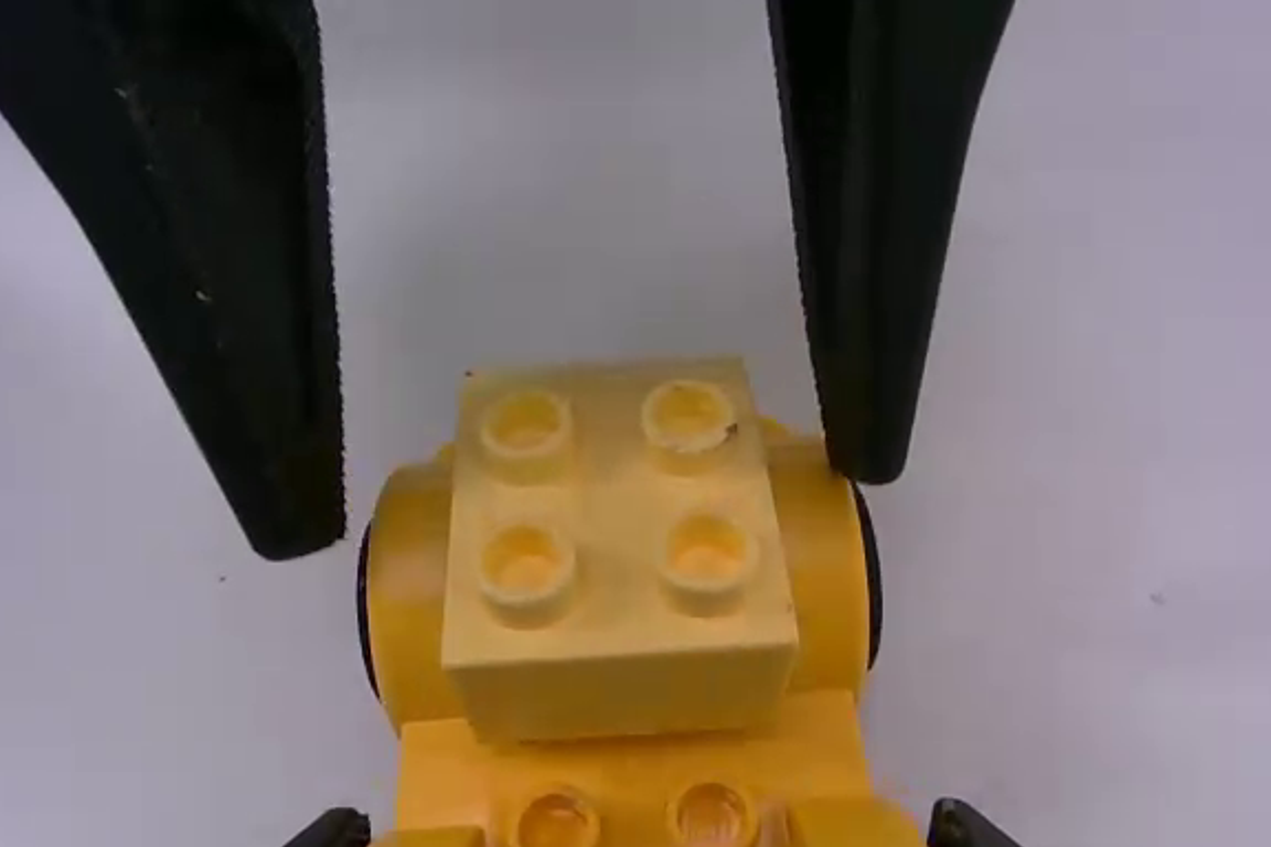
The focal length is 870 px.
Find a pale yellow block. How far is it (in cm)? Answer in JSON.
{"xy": [618, 517], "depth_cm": 8.5}
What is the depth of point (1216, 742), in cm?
10.9
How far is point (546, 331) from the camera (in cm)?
15.8
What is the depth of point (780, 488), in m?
0.10
